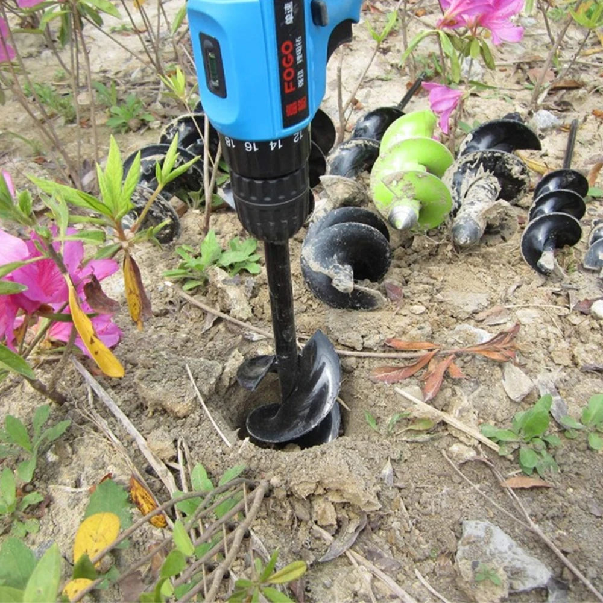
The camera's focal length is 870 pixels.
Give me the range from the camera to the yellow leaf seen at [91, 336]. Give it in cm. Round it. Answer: ~54 centimeters
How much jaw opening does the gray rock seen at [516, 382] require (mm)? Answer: ~20 millimeters
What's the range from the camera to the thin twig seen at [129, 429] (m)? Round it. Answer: ~0.63 meters
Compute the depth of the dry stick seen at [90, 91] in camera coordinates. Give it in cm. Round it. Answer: ~84 centimeters
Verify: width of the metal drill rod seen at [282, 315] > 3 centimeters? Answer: no
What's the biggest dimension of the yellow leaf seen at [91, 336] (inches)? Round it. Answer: ~3 inches
